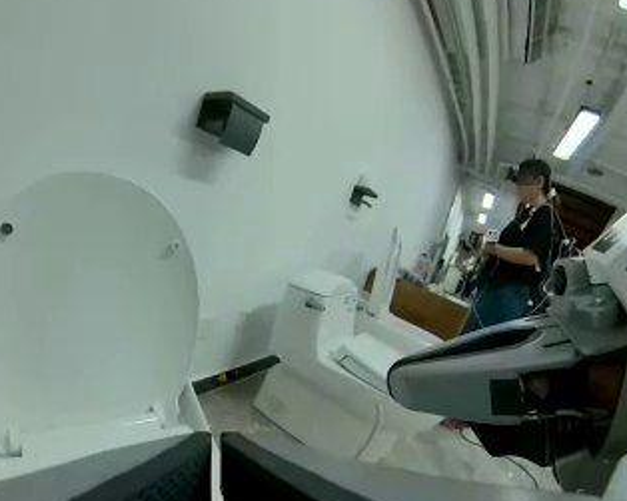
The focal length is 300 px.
Q: Report the point-to-point distance between the surface at (370,500) and the upright lid @ (74,298). Use mm.
A: roughly 425 millimeters
Q: Tell me if the upright lid @ (74,298) is beyond 100 millimeters from the camera.
A: yes
Q: Quick one: depth of the surface at (328,390)? Use mm.
A: roughly 1060 millimeters
Q: Of the surface at (44,40) and the surface at (316,182), is the latter farther from the camera?
A: yes
Q: Would you say the surface at (290,122) sits under 2000 millimeters away from the camera?
A: yes
Q: Does the surface at (368,86) lie beyond 2300 millimeters of the camera?
A: no
Q: Which lies at the greater depth: the surface at (370,500) or the surface at (190,268)?
A: the surface at (190,268)
Q: Please give distance of the surface at (368,86) from the surface at (190,268). Use mm.
A: roughly 1466 millimeters
